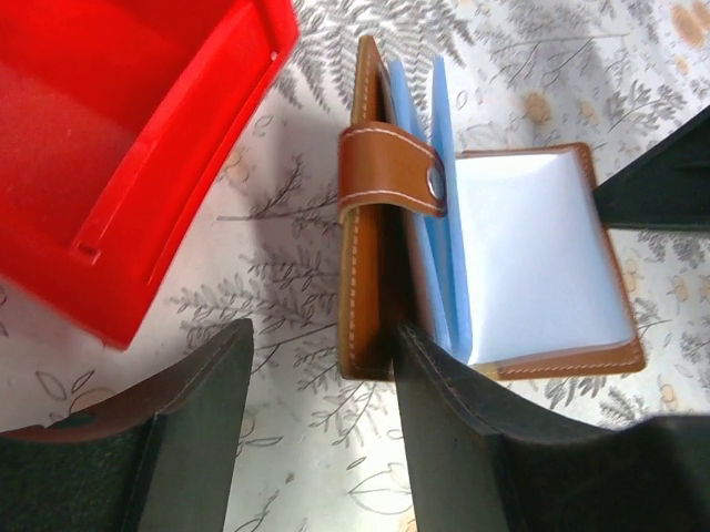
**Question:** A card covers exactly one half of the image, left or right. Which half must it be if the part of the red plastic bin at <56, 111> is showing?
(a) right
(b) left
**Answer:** a

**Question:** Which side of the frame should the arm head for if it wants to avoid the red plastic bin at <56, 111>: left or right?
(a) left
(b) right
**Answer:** b

